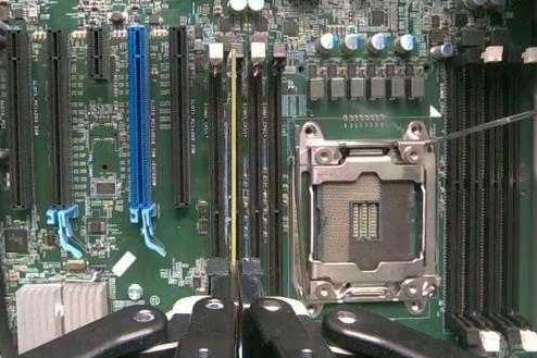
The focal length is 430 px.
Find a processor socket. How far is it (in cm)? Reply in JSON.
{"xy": [371, 225], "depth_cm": 22.3}
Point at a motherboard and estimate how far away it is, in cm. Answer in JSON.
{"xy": [199, 106], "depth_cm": 22.2}
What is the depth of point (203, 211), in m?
0.223
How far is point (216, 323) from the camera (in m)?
0.101
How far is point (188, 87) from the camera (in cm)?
21.9
